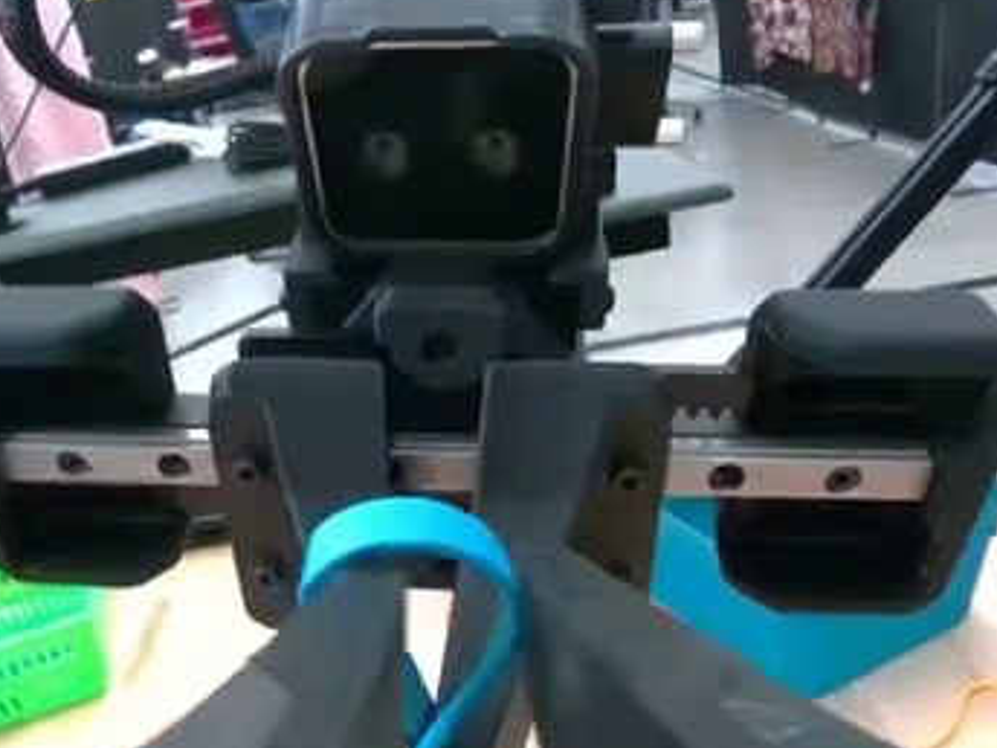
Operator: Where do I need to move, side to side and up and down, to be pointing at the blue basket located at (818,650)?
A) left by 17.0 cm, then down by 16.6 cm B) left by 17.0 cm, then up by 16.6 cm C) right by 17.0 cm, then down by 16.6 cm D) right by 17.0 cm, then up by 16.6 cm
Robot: C
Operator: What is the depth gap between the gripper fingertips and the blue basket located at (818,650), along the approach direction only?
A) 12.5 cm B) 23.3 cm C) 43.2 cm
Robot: B
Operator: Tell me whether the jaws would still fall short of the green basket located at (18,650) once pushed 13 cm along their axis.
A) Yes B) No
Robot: A
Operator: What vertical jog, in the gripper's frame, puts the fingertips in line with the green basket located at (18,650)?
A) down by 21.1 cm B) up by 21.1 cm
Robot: A
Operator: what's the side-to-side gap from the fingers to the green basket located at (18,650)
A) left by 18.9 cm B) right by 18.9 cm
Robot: A
